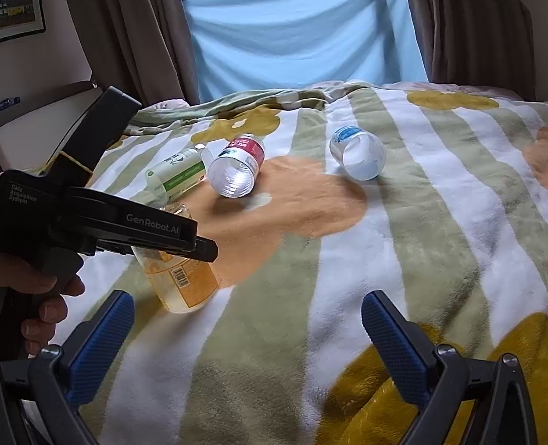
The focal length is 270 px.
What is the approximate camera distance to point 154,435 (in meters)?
0.117

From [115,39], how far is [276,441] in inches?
59.14

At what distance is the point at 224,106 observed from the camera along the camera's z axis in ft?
2.555

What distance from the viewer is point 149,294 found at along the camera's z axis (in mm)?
232

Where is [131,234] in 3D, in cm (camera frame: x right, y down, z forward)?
(-7.3, 0.7, 12.5)

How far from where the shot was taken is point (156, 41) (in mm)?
884

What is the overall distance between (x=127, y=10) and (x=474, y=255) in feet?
4.555

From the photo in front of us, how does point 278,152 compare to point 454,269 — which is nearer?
point 454,269

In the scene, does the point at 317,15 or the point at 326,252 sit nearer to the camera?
the point at 326,252

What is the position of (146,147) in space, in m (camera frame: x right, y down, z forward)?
(-0.351, -0.209, 0.671)

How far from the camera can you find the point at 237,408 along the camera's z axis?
131 millimetres

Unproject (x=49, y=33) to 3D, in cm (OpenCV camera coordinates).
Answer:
(-109.8, -96.5, 73.4)

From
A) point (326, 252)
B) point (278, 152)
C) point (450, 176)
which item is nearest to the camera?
point (326, 252)

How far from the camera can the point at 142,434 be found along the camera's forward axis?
116mm

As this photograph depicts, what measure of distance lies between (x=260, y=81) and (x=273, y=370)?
1243 mm

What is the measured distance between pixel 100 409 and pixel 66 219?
0.144m

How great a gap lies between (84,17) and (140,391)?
159.7cm

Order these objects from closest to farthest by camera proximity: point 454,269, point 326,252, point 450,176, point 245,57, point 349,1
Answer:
1. point 454,269
2. point 326,252
3. point 450,176
4. point 349,1
5. point 245,57

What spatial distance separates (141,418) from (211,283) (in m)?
0.126

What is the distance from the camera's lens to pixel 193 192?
1.355 feet

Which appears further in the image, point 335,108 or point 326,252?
point 335,108

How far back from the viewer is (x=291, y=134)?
1.807ft

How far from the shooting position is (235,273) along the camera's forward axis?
23.9 cm
